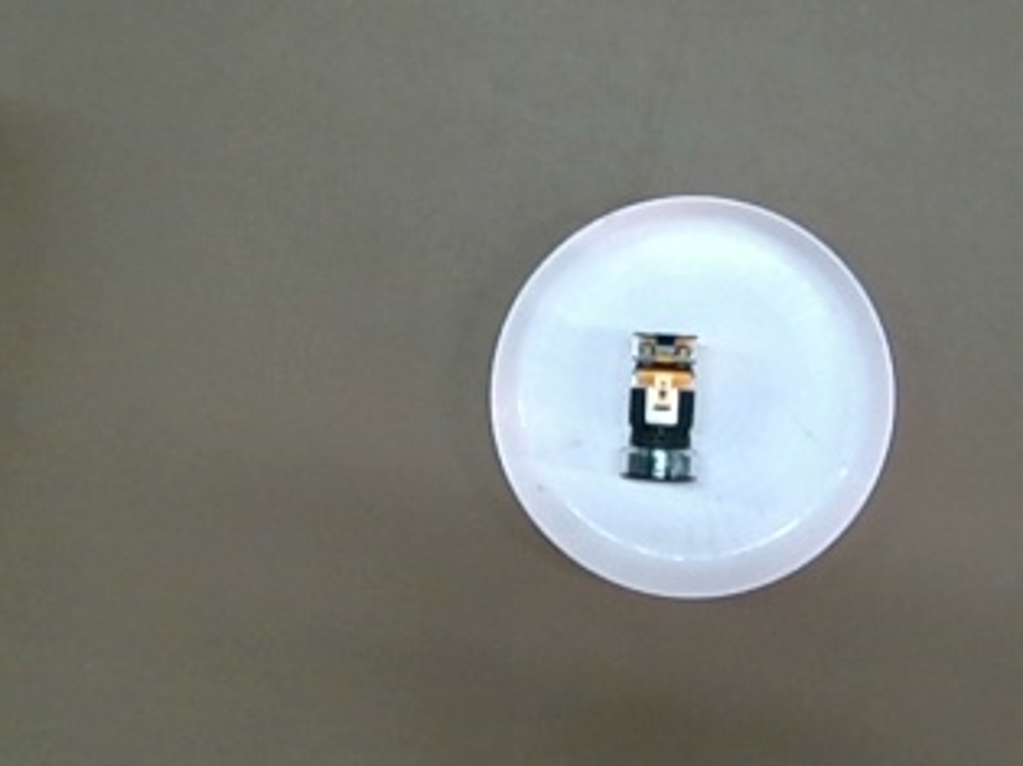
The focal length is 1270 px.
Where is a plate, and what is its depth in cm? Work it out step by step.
Location: (793, 350)
Opposite edges: (493, 397), (894, 397)
Size in the image = 894 - 493 = 401 px
Physical size ≈ 18.4 cm
Distance from the camera = focal length × physical size / size in the image = 1270 × 18.4 / 401 = 58.3 cm
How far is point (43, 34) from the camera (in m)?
0.608
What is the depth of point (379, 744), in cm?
61.5
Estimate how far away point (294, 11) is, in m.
0.600
